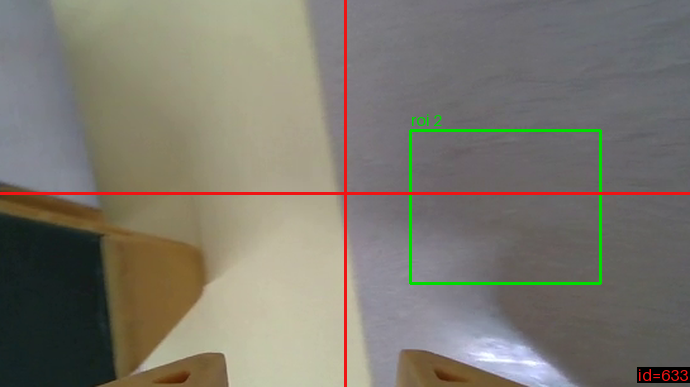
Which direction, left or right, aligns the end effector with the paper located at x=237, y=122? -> For the paper located at x=237, y=122, it's left.
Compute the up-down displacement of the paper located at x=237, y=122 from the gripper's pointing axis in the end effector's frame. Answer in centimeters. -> Around 2.7 cm up, I think.
